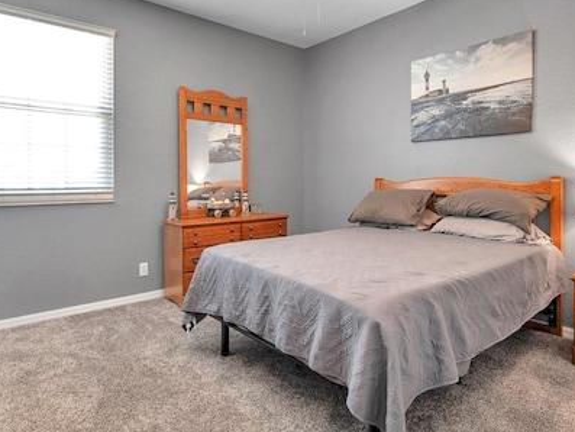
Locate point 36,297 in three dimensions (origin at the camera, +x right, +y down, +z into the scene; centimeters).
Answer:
(-195, 62, 310)

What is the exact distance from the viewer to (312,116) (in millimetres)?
4786

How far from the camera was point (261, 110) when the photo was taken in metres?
4.42

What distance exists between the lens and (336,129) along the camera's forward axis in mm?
4469

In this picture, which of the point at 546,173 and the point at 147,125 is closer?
the point at 546,173

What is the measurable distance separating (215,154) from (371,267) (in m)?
2.50

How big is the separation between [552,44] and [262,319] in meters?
2.83

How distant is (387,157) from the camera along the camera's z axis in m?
3.95

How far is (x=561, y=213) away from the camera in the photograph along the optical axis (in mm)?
2739

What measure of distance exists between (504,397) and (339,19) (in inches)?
140

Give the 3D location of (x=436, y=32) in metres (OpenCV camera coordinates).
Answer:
(1.37, -1.69, 3.38)

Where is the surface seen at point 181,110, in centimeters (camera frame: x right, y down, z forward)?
(-103, -104, 372)

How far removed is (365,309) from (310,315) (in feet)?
1.04

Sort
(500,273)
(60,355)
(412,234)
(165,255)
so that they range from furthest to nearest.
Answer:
(165,255), (412,234), (60,355), (500,273)

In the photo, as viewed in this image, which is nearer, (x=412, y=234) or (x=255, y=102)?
(x=412, y=234)

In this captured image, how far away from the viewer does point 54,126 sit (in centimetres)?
309

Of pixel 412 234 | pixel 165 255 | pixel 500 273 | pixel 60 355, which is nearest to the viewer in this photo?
pixel 500 273

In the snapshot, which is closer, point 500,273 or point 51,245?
point 500,273

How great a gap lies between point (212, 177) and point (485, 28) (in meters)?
2.86

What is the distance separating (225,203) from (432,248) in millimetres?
2221

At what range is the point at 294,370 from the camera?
7.54 ft

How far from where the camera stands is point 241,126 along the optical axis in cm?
421

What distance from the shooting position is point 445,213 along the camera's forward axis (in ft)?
10.3
